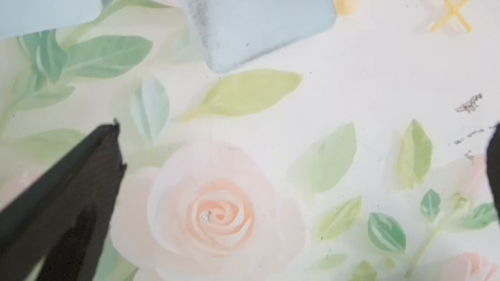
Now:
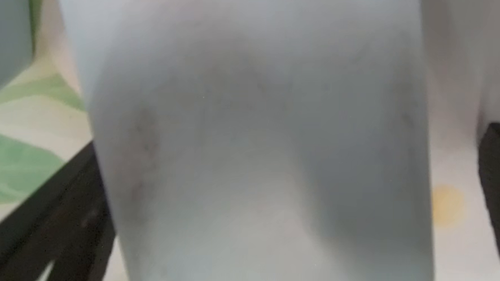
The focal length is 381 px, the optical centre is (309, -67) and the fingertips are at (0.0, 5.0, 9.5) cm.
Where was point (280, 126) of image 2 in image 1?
out of view
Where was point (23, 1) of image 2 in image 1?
out of view
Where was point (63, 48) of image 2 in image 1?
out of view
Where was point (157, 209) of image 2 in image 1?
[209, 14]
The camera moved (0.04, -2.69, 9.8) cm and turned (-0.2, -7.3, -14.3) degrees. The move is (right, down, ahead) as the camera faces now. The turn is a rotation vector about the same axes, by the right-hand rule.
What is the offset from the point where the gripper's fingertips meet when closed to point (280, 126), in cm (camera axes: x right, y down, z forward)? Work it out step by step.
In image 1: out of view, so can't triangulate
Depth by eye ≈ 7.2 cm
Right of the camera ≈ -0.5 cm
Down from the camera ≈ 3.4 cm
Offset = (right, down, depth) - fingertips = (-0.5, 3.4, 7.2) - (0.0, 5.0, 9.5) = (-0.5, -1.6, -2.3) cm
Would closing now pinch that exact spot? no
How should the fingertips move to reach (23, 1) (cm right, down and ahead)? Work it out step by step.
In image 1: out of view, so can't triangulate
Depth by eye ≈ 9.4 cm
Right of the camera = (x - centre x) · depth / focal length = (23 - 309) · 9.4 / 381 = -7.1 cm
Down from the camera = (y - centre y) · depth / focal length = (1 - (-67)) · 9.4 / 381 = 1.7 cm
Offset = (right, down, depth) - fingertips = (-7.1, 1.7, 9.4) - (0.0, 5.0, 9.5) = (-7.1, -3.3, -0.1) cm
Would closing now pinch that exact spot? no
